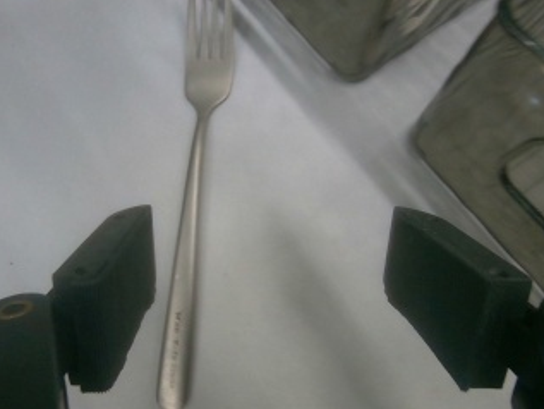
Operator: Would you say the surface at (79, 287) or the surface at (421, 157) is farther from the camera?
A: the surface at (79, 287) B: the surface at (421, 157)
Robot: B
Operator: What's the length of the vector from the surface at (386, 205) to the fork at (193, 220)?
A: 1.5 cm B: 4.7 cm C: 8.5 cm D: 2.6 cm
Robot: C
Operator: Find the distance between the fork at (193, 220) and the camera.
A: 50.0 cm B: 16.4 cm C: 28.6 cm
Robot: B
Operator: Depth to the surface at (95, 136), please.
A: 32.2 cm B: 17.5 cm
Robot: B
Operator: Which has the larger depth value, the surface at (503, 141) or the surface at (330, 255)?
A: the surface at (330, 255) B: the surface at (503, 141)
Robot: A
Operator: Given 7.7 cm, is the surface at (268, 346) nearer the camera than that?
A: Yes B: No
Robot: B
Operator: Say the depth of the surface at (386, 205).
A: 8.2 cm B: 16.7 cm
Robot: B
